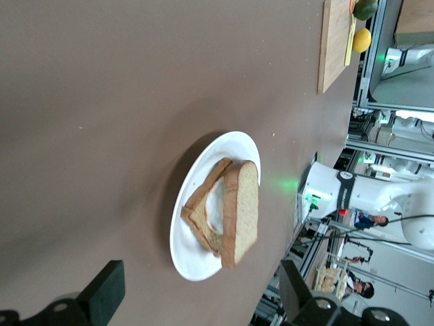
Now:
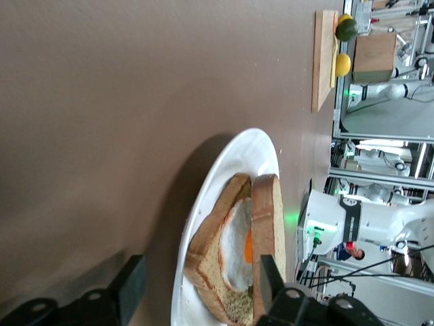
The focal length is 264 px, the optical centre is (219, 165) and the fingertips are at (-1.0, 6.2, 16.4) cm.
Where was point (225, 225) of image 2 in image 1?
[209, 193]
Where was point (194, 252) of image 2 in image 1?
[188, 207]
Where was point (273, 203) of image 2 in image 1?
[239, 181]
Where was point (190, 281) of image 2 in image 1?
[186, 223]
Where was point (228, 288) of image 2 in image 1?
[211, 231]
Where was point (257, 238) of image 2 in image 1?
[226, 202]
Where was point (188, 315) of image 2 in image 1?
[185, 244]
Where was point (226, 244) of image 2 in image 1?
[209, 204]
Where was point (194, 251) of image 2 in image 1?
[188, 207]
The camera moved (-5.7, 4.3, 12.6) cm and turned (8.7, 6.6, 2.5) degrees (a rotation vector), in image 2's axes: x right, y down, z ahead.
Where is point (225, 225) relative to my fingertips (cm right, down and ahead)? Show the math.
In image 1: (209, 193)
Lens distortion: small
Corrected for the turn = (209, 193) rotated by (-8.7, -6.6, -2.5) degrees = (180, 236)
Shift in x = 180 - 225 = -45 px
Pixels from centre = 180 - 219 = -39 px
Depth = (focal length * move right - pixels from centre * move ahead) / shift = (264 * (-5.7) - (-39) * 12.6) / (-45) = (-1504.8 - (-491.4)) / (-45) = -1013.4 / (-45) = 22.5 cm
Right of the camera = (x - centre x) * depth / focal length = (225 - 219) * 22.5 / 264 = 0.5 cm
Down from the camera = (y - centre y) * depth / focal length = (225 - 165) * 22.5 / 264 = 5.1 cm
From the fingertips = (right, down, depth) - fingertips = (0.5, 5.1, 22.5) - (-1.0, 6.2, 16.4) = (1.5, -1.1, 6.1) cm
If I closed now, would that point be between the fingertips? no
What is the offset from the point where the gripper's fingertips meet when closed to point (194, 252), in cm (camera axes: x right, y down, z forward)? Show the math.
In image 1: (188, 207)
Lens distortion: small
Corrected for the turn = (188, 207) rotated by (-8.7, -6.6, -2.5) degrees = (158, 253)
Shift in x = 158 - 194 = -36 px
Pixels from centre = 158 - 219 = -61 px
Depth = (focal length * move right - pixels from centre * move ahead) / shift = (264 * (-5.7) - (-61) * 12.6) / (-36) = (-1504.8 - (-768.6)) / (-36) = -736.2 / (-36) = 20.5 cm
Right of the camera = (x - centre x) * depth / focal length = (194 - 219) * 20.5 / 264 = -1.9 cm
Down from the camera = (y - centre y) * depth / focal length = (252 - 165) * 20.5 / 264 = 6.8 cm
From the fingertips = (right, down, depth) - fingertips = (-1.9, 6.8, 20.5) - (-1.0, 6.2, 16.4) = (-0.9, 0.6, 4.1) cm
If I closed now, would that point be between the fingertips? no
